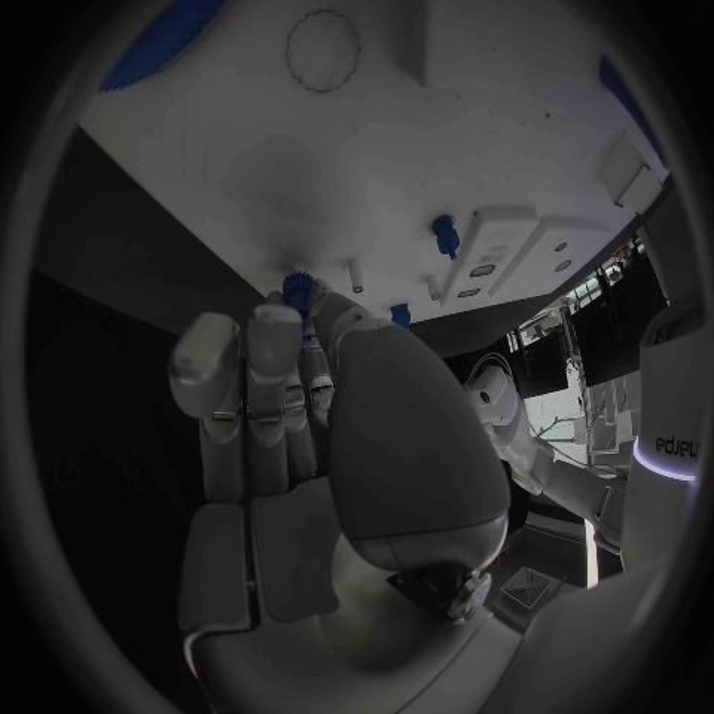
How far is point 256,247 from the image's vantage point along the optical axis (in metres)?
0.10

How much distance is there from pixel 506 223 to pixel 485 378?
0.20 metres

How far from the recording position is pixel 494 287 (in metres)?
0.18

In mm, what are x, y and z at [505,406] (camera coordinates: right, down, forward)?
(227, 60, 239)

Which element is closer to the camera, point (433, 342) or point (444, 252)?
point (444, 252)

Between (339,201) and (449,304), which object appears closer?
(339,201)

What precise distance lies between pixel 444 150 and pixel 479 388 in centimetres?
25.5

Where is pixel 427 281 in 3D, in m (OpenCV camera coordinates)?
(0.068, -0.053, 0.166)

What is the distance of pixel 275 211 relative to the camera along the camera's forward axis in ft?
0.28

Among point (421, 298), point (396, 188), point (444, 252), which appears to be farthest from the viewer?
point (421, 298)

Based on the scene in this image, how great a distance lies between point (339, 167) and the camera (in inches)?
2.85

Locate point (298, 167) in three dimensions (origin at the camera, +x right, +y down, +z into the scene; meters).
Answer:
(-0.022, -0.065, 0.069)

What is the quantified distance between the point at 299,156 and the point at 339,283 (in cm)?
9.3

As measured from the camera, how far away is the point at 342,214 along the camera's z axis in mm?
97

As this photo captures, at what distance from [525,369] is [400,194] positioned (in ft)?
5.40

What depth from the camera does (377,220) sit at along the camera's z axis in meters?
0.10

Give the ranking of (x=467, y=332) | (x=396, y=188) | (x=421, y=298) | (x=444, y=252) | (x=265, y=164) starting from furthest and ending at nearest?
(x=467, y=332), (x=421, y=298), (x=444, y=252), (x=396, y=188), (x=265, y=164)

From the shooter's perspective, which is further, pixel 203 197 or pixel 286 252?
pixel 286 252

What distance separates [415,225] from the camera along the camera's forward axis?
110 mm

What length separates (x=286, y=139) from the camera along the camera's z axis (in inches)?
2.24

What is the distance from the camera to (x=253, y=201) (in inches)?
3.04

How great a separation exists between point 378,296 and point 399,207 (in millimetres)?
91

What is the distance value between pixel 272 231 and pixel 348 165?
0.05m
